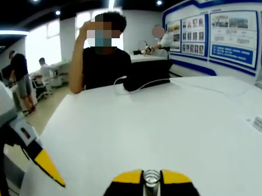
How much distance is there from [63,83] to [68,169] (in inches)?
188.60

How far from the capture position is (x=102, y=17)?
461 mm

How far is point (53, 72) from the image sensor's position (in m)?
3.916

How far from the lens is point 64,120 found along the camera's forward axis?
0.345 meters

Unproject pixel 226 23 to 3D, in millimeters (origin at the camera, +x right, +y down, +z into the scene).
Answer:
(1674, -1522, 1506)

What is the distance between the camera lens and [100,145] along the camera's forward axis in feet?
0.772

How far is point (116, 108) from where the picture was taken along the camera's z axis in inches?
15.02

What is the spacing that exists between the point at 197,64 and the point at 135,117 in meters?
2.995

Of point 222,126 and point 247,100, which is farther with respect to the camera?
point 247,100

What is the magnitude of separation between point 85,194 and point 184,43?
3691mm

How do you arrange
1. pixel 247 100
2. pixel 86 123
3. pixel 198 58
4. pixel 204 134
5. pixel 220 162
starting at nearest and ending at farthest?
pixel 220 162, pixel 204 134, pixel 86 123, pixel 247 100, pixel 198 58

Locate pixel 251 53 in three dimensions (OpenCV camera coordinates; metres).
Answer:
(1.843, -0.822, 1.171)

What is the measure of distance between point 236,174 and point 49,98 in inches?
161.40

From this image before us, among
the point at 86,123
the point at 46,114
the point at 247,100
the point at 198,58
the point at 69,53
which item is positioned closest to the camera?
the point at 86,123

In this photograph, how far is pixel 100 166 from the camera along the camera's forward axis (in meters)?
0.184

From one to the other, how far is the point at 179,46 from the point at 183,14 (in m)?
1.060

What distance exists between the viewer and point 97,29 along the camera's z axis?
0.479m

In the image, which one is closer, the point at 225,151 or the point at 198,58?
the point at 225,151

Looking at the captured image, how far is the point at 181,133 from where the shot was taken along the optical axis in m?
0.240

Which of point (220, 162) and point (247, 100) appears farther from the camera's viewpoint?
point (247, 100)

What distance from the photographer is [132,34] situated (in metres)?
4.105

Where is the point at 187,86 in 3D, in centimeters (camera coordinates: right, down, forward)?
(25.6, -5.9, 52.8)

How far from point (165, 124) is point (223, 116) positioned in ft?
0.580
